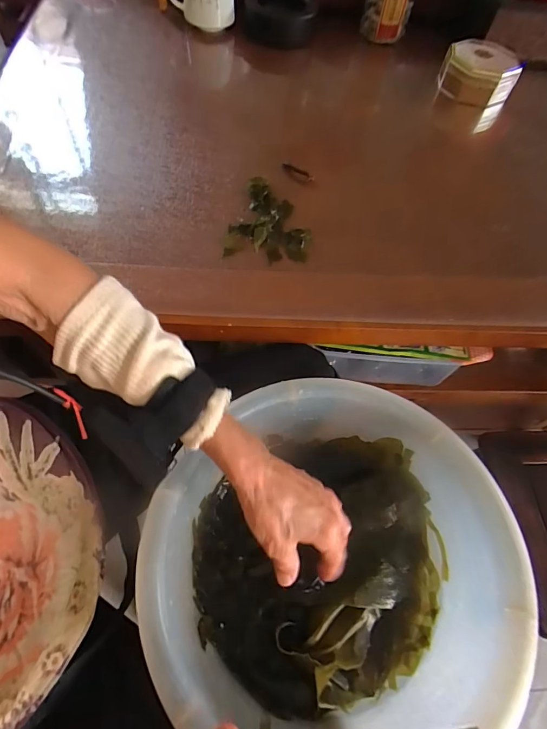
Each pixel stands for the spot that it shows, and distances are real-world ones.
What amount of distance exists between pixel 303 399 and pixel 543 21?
34.08 inches

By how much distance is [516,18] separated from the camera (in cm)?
71.1

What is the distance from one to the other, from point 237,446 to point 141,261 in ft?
0.878

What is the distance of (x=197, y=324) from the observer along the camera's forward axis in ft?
1.389

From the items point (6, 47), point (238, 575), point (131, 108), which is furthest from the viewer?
point (6, 47)

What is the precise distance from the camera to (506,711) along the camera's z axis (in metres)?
0.286

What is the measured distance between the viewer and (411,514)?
424 millimetres

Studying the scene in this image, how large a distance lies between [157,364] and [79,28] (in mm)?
923

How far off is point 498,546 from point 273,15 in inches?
35.57

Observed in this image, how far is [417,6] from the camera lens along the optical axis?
2.743 feet

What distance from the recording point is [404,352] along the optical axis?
0.548 meters

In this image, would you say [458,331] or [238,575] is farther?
[458,331]

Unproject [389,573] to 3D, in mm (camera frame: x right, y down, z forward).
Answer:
(119, 215, 407)

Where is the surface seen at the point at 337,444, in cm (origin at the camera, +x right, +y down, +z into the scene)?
(7.5, 9.4, 46.6)

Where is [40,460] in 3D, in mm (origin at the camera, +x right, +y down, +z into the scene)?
(-205, 85, 348)

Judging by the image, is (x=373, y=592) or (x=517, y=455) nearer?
(x=373, y=592)

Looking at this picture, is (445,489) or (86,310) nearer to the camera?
(86,310)

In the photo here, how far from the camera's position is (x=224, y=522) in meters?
0.416

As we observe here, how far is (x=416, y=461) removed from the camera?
42.8cm

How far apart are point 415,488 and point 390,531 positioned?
5.3 cm

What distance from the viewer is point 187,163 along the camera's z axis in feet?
1.783

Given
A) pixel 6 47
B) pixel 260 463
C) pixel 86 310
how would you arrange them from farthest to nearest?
pixel 6 47
pixel 260 463
pixel 86 310

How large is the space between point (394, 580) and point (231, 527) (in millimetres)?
176
